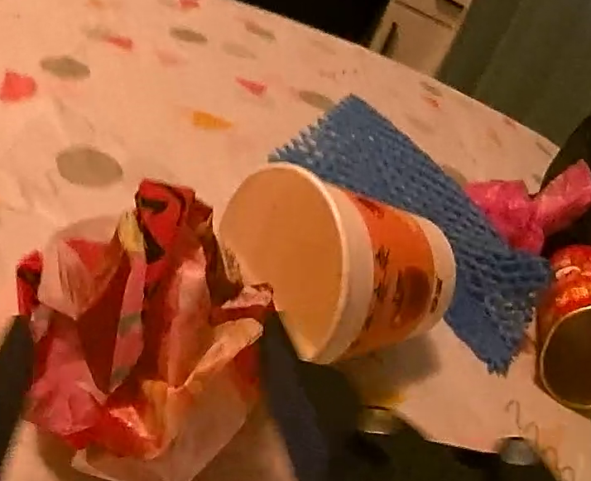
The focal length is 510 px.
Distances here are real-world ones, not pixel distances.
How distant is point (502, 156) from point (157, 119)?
37.6cm

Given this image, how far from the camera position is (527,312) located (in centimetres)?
25.5

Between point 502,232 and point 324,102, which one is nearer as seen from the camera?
point 502,232

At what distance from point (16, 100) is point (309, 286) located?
0.629ft

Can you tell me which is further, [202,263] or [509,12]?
[509,12]

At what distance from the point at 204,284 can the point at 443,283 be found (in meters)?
0.116

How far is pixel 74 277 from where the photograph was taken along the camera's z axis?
105 mm

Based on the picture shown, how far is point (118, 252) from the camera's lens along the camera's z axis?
104mm

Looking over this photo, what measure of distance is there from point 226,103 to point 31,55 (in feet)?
0.431

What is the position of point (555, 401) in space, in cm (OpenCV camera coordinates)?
(15.3, 8.9, 24.8)

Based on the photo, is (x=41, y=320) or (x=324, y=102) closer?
(x=41, y=320)

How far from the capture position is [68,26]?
0.322 metres

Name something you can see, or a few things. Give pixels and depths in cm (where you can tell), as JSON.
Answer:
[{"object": "tipped paper cup", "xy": [353, 264], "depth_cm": 14.7}, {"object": "pink bag", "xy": [526, 206], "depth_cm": 28.4}, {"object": "crumpled red wrapper", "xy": [137, 281], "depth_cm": 9.8}, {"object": "blue foam net", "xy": [402, 181]}]

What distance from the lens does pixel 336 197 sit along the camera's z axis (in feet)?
0.509

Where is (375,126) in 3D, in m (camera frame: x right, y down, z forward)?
(0.049, -0.065, 0.292)

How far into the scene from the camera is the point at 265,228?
0.171 m

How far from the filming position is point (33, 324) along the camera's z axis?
0.102 m

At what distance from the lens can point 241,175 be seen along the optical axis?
265 millimetres
